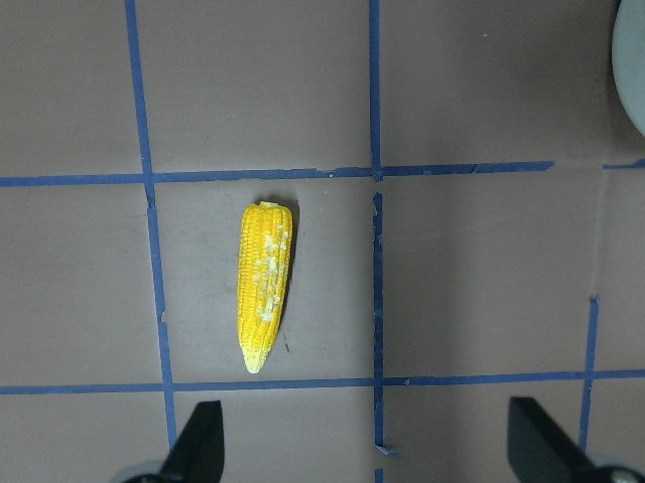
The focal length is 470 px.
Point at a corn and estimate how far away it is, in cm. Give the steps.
Location: (265, 244)
Edge pixels: (253, 373), (269, 202)
Size in pixels = √((269 − 253)² + (373 − 202)²) = 172 px
True size ≈ 18.4 cm
Distance from the camera = focal length × true size / size in pixels = 470 × 18.4 / 172 = 50.3 cm
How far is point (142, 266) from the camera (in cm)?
51.0
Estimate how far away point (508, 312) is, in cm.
52.1
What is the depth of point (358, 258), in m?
0.509
